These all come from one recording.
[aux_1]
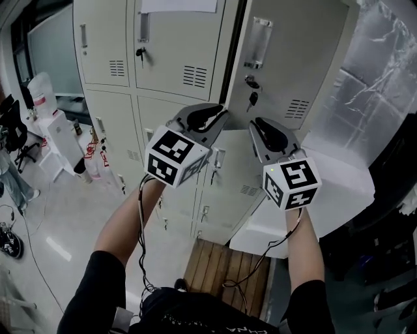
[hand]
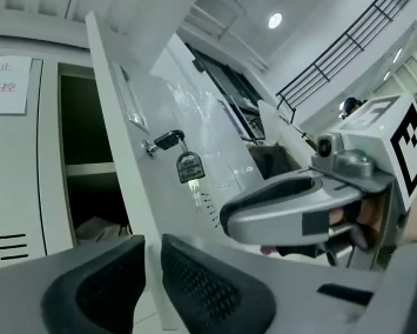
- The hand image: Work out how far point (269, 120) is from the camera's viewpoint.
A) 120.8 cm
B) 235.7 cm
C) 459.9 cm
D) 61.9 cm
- A
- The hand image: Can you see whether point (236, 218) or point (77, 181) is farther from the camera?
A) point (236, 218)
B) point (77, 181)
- B
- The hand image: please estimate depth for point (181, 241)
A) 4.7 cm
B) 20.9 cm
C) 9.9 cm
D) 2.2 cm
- C
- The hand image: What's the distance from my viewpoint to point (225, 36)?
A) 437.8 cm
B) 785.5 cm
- A
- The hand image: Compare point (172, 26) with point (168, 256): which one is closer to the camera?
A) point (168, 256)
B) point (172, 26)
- A
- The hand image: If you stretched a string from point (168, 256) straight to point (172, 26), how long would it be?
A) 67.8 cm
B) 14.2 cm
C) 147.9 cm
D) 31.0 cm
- C
